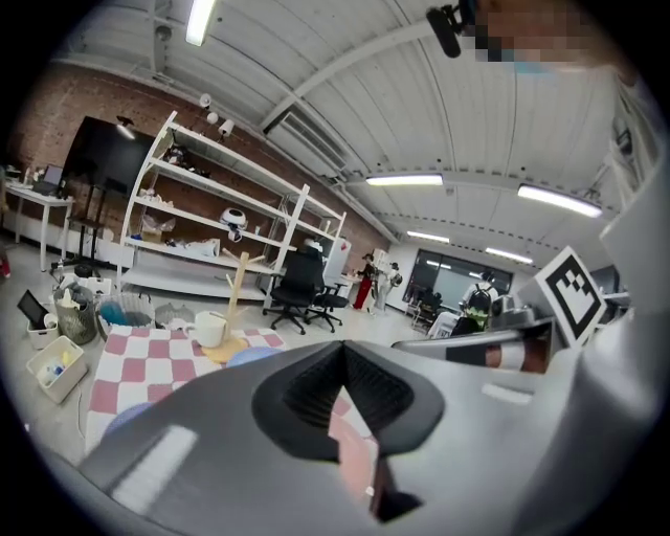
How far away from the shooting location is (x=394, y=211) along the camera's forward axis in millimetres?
4224

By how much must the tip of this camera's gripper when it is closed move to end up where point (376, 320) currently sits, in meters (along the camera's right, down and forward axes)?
(0.886, 1.224, 3.414)

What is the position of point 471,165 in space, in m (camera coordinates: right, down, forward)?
(1.822, -1.378, 1.539)

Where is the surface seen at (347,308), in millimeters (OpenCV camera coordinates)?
(217, 1031, 3791)

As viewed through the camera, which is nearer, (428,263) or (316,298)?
(316,298)

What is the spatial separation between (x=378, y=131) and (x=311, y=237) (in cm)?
224.6

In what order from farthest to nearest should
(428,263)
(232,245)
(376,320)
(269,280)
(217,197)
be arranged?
(428,263), (376,320), (269,280), (232,245), (217,197)

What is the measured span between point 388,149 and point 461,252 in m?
4.788

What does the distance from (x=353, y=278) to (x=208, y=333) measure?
396.0 centimetres

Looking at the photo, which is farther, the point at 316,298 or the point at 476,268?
the point at 476,268

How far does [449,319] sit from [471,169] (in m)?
2.399

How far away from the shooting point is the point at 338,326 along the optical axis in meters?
2.583

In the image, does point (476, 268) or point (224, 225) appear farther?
point (476, 268)

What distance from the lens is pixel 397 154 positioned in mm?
2014

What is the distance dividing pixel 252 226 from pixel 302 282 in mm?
1265

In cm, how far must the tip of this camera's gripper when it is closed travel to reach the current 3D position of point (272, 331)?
66.9

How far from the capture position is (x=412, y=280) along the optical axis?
5.742 metres

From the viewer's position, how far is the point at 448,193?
2330 mm

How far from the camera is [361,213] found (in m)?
4.019

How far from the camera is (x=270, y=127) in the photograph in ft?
6.199

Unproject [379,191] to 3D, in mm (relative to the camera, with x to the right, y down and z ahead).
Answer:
(953, -1748, 3369)

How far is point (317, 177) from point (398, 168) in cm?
151.9

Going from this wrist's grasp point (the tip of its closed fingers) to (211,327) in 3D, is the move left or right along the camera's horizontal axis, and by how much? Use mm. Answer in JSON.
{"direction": "left", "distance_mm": 381}

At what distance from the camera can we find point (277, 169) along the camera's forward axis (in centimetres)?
237.1

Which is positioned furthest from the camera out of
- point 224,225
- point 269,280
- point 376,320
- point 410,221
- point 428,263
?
point 428,263

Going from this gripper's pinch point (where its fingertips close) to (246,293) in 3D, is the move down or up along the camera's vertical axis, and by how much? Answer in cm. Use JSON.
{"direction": "down", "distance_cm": 33.8}

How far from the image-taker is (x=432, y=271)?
539.6 centimetres
